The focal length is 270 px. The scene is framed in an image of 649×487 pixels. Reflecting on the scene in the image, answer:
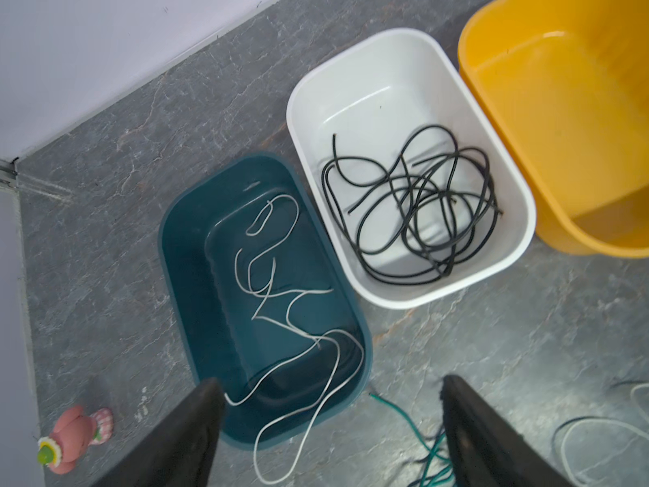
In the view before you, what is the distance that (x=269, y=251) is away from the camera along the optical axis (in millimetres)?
328

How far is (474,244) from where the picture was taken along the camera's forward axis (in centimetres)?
27.8

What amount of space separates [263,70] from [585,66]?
14.98 inches

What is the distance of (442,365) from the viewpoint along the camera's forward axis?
271mm

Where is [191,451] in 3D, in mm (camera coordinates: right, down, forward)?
(-38, 55, 79)

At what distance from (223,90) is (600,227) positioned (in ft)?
1.54

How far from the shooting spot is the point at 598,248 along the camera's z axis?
20.2cm

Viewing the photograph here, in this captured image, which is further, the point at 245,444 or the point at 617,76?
the point at 617,76

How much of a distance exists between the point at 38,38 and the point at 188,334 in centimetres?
43.0

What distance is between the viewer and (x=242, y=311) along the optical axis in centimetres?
32.2

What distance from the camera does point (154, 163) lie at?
1.306 feet

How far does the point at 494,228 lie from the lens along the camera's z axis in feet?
0.85

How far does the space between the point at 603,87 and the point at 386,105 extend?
0.22m

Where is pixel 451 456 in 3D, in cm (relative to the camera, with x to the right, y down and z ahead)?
(4.1, 6.4, 8.9)

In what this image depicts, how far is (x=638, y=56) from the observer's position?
25.2 cm

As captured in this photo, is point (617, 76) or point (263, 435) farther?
point (617, 76)

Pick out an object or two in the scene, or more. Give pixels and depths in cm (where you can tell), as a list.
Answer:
- white tub (395, 37): 27.7 cm
- white cable (269, 295)
- teal tub (184, 261): 30.9 cm
- pink toy (71, 438): 29.6 cm

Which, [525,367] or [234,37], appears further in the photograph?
[234,37]
